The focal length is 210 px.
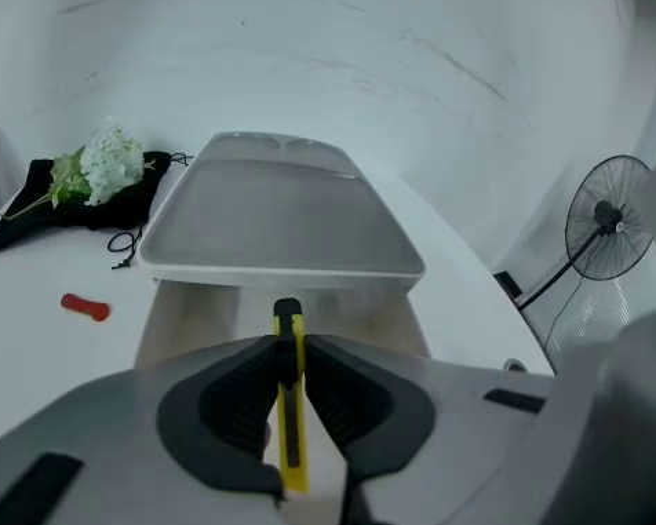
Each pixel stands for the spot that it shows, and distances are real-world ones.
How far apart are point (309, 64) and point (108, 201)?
0.377 metres

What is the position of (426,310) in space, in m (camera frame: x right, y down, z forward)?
(0.124, 0.061, 0.257)

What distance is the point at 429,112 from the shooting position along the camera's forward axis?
15.88 inches

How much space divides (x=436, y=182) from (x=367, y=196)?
50.6 cm

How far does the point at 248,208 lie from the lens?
0.146 meters

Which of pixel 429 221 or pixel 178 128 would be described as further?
pixel 429 221

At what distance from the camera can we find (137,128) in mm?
226

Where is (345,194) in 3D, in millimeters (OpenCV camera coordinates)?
(18, -66, 199)

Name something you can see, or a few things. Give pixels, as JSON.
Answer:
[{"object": "utility knife", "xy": [290, 423]}]

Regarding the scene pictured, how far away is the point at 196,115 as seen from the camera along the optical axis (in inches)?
10.22

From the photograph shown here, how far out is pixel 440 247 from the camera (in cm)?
35.8

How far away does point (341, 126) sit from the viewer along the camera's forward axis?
1.222 ft

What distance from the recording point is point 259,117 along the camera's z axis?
30.8cm

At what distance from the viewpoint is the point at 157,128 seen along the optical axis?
0.245 m

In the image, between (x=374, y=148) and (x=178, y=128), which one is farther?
(x=374, y=148)

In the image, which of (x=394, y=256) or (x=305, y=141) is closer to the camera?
(x=394, y=256)

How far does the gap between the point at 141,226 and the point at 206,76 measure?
0.267 meters

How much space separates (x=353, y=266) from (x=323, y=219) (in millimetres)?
49
